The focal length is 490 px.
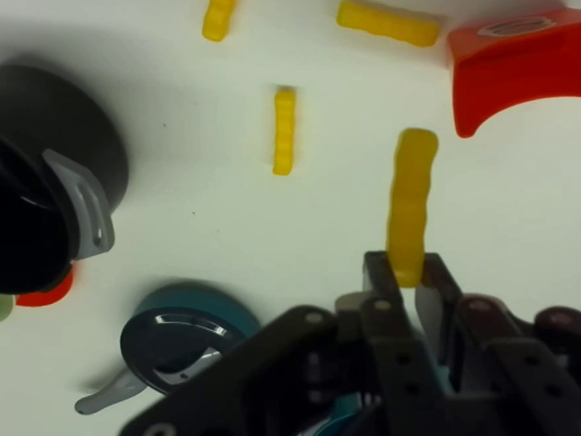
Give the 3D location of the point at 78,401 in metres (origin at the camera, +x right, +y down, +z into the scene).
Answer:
(-0.198, 0.171, 0.460)

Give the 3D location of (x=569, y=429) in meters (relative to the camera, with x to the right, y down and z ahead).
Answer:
(0.044, 0.033, 0.075)

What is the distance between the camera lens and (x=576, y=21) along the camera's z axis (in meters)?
0.202

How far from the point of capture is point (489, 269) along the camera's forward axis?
1.140 ft

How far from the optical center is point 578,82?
21.2 centimetres

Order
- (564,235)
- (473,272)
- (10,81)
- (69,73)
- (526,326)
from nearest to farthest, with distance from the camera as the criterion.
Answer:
(526,326), (10,81), (69,73), (564,235), (473,272)

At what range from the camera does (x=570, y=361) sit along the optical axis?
0.369 feet

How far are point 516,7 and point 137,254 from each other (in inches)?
11.80

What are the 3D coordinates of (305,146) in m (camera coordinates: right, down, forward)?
(0.009, -0.045, 0.310)

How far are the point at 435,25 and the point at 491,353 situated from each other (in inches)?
8.13

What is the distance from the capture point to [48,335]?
445 mm

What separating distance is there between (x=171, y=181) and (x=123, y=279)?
4.21 inches

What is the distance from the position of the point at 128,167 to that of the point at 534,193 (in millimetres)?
269

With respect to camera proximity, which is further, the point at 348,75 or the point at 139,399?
the point at 139,399

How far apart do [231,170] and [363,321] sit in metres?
0.221

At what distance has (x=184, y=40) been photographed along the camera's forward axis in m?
0.282

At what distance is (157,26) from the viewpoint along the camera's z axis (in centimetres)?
27.9

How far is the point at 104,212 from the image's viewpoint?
25.4 centimetres

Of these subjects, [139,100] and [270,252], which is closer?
[139,100]

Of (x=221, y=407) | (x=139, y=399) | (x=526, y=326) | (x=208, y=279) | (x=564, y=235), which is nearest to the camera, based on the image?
(x=221, y=407)

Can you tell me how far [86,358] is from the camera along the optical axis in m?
0.457

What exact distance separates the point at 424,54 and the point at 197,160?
0.156 metres

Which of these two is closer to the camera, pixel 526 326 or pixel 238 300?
pixel 526 326
